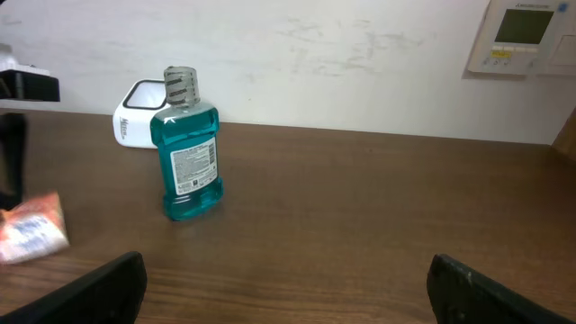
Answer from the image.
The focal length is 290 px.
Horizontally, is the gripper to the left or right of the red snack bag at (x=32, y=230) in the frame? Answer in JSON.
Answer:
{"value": "right"}
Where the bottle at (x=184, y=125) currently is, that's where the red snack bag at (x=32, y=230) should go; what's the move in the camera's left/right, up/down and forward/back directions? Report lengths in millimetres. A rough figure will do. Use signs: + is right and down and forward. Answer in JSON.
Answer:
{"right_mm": 147, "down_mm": -107, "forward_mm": 16}
